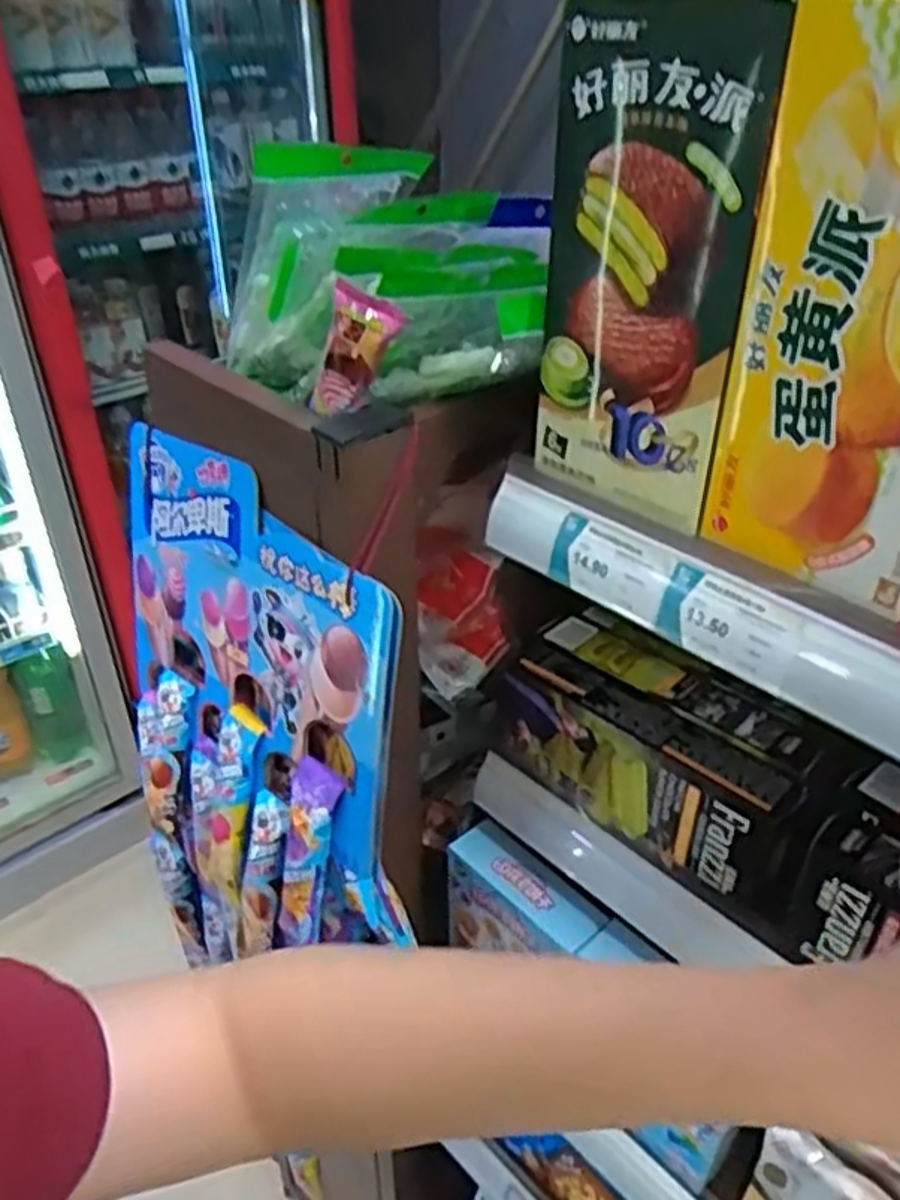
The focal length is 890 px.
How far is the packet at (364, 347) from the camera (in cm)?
49.4
